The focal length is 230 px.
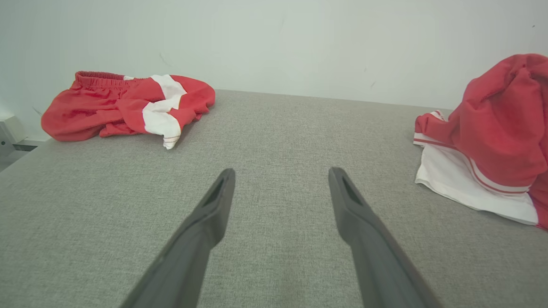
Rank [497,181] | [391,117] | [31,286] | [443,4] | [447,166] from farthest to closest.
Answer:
[443,4], [391,117], [447,166], [497,181], [31,286]

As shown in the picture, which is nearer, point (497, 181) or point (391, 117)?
point (497, 181)

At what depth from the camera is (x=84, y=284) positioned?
0.168 meters

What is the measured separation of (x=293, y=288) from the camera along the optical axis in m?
0.171

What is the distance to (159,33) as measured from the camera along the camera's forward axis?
618 millimetres

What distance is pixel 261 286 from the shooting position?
17.2cm

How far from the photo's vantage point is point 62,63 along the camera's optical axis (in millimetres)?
667

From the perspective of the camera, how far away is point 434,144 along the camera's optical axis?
0.305m

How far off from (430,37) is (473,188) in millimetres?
513

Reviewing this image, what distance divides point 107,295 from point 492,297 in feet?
0.993

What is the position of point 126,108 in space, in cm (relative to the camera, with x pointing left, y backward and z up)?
(20.1, -31.7, 6.2)

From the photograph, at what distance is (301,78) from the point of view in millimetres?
659

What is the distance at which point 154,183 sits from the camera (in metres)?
0.245

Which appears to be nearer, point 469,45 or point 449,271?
point 449,271

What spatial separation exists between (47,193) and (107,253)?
0.113 metres

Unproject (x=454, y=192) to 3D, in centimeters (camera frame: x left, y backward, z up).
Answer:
(-19.9, -24.2, -4.3)

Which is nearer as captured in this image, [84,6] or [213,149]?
[213,149]

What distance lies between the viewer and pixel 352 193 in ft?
0.288

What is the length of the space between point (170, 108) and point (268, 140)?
0.522 ft

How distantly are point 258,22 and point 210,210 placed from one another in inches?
24.51

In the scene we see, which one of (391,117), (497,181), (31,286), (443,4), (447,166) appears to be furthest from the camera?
(443,4)

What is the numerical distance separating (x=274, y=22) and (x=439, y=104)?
527mm

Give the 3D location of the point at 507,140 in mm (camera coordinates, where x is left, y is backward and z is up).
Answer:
(-232, -215, 14)
